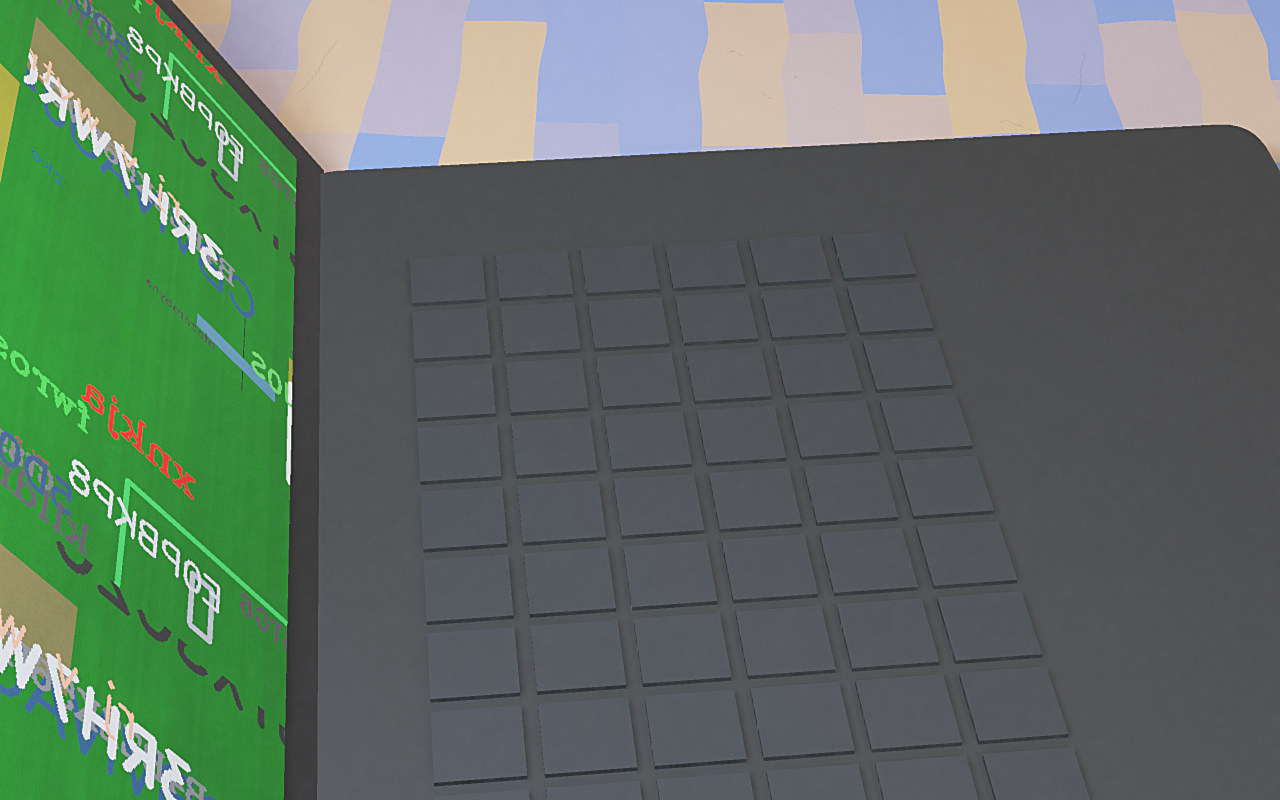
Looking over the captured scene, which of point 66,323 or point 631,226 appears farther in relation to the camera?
point 631,226

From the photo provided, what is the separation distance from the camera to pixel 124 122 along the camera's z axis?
1.413 ft

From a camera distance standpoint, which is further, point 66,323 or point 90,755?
point 66,323

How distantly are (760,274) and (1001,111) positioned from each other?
109mm

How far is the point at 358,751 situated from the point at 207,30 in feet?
0.873

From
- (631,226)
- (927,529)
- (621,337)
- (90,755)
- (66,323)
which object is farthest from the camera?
(631,226)

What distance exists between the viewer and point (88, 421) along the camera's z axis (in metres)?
0.364

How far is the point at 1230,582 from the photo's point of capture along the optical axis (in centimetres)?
41.5

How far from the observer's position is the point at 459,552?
0.419 metres

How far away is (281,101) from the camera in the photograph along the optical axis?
21.97 inches

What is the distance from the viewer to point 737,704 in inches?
15.36

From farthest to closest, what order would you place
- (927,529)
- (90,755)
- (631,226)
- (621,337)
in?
(631,226)
(621,337)
(927,529)
(90,755)

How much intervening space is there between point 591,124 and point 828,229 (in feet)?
0.270

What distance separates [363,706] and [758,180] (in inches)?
7.09

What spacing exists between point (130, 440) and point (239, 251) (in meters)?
0.086

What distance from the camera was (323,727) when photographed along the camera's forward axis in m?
0.385

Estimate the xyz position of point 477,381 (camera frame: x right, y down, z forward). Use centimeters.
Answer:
(-3.4, -0.4, 45.5)

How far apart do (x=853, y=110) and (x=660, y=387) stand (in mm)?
135

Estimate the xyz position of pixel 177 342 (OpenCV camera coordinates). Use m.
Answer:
(-0.086, -0.011, 0.406)

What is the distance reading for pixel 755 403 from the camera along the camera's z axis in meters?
0.452

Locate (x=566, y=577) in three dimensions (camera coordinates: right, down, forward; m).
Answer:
(-0.014, 0.033, 0.412)

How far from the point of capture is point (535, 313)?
1.551 feet

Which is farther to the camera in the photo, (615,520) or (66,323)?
(615,520)
